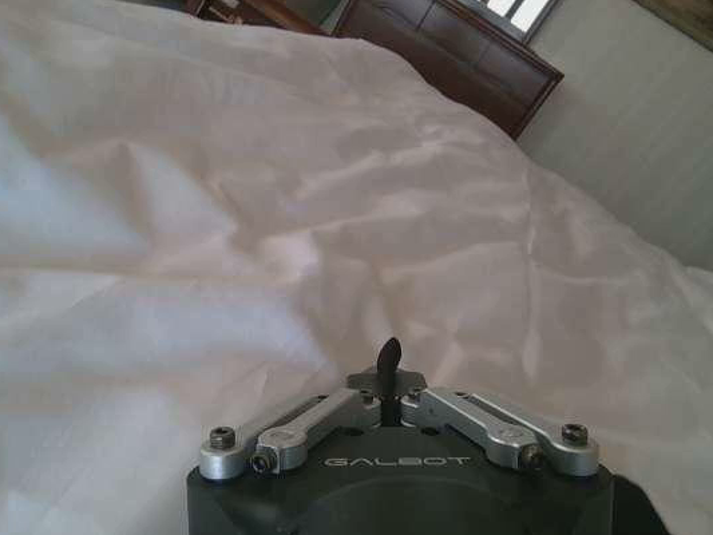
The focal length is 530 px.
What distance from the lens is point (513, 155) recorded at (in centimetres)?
106.2

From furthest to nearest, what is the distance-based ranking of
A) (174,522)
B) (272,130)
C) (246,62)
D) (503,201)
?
(503,201) > (246,62) > (272,130) > (174,522)

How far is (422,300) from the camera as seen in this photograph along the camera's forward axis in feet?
1.142

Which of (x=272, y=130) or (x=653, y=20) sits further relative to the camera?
(x=653, y=20)

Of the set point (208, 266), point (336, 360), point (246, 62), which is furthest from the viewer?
point (246, 62)

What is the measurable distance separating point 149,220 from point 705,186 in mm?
3520

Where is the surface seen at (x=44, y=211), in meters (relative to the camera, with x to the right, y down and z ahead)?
(-0.138, -0.025, 0.231)

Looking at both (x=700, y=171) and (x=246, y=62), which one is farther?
(x=700, y=171)

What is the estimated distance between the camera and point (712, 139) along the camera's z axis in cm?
295.3

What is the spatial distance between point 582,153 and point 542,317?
3045mm

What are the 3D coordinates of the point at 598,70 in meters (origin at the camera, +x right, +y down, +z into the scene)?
(1.373, -1.120, 2.972)

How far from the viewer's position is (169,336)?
20.1 centimetres

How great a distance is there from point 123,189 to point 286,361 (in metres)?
0.140

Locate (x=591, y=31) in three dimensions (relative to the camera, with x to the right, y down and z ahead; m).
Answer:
(1.312, -1.316, 2.914)

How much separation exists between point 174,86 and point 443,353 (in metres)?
0.278

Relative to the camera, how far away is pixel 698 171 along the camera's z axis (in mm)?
3022

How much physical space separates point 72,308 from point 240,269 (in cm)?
8.8

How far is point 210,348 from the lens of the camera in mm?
201

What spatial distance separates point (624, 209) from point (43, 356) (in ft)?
11.464

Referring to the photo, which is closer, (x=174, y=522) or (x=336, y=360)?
(x=174, y=522)

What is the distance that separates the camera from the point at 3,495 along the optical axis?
130mm

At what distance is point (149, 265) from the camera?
0.806ft

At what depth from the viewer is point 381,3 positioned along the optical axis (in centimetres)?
271.4
